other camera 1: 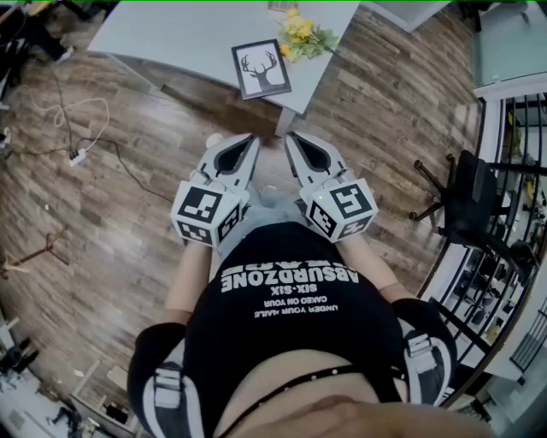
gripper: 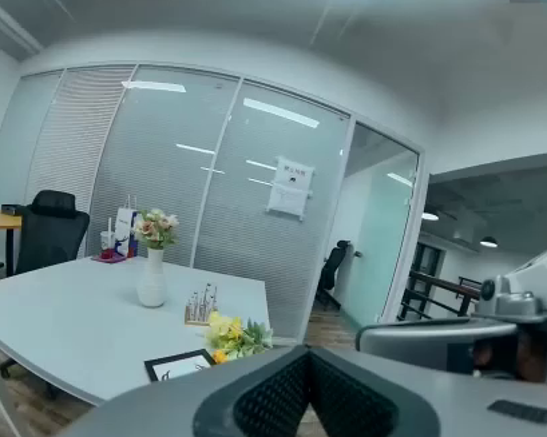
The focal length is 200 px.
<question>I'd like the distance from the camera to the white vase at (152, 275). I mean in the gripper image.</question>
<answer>roughly 64 centimeters</answer>
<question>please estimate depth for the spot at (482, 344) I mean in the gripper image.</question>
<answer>roughly 6 centimeters</answer>
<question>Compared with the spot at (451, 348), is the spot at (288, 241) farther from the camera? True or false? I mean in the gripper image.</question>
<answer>true</answer>
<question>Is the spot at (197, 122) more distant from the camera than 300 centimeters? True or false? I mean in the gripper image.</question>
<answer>false</answer>
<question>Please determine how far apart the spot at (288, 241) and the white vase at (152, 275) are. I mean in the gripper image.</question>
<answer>roughly 123 centimeters</answer>
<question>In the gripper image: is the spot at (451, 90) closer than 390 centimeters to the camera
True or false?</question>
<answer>true</answer>
